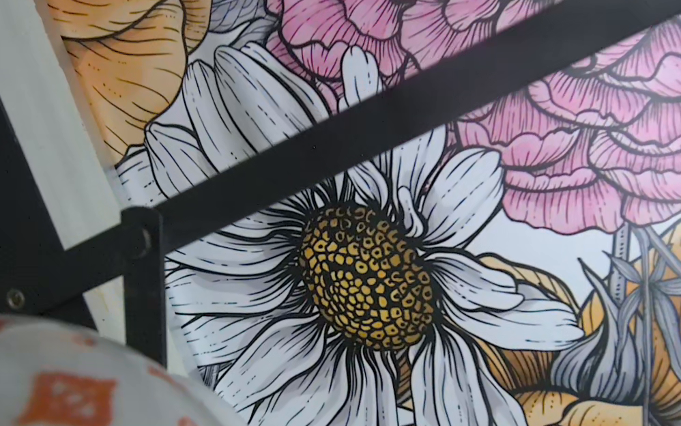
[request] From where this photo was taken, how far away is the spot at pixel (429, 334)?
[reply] about 0.308 m
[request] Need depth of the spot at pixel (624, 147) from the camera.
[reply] about 0.294 m
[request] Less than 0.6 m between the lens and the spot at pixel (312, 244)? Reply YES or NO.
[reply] YES
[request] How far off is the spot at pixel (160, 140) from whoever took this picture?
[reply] about 0.324 m
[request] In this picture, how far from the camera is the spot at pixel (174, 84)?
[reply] about 0.321 m
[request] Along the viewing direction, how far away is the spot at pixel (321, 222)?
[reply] about 0.312 m
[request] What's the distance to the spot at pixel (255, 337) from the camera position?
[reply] about 0.321 m
